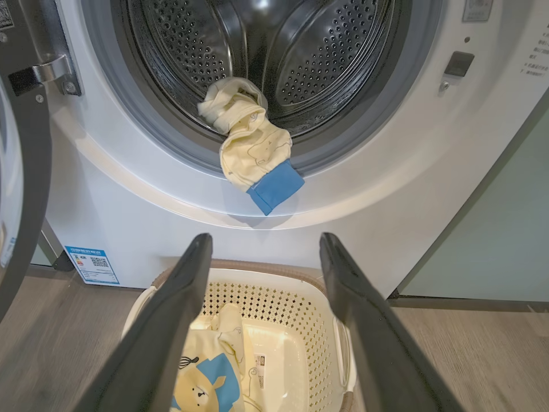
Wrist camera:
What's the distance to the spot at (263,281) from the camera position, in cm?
49.2 cm
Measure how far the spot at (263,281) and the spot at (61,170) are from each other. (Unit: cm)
34.8 cm
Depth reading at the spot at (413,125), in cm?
32.8 cm
